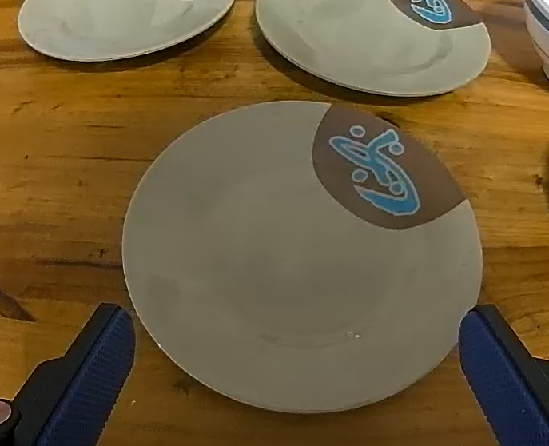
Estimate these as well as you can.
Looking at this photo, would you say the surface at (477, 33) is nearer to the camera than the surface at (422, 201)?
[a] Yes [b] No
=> [b]
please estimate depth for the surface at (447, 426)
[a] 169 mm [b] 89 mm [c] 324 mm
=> [a]
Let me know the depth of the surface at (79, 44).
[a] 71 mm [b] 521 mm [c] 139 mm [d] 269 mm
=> [d]
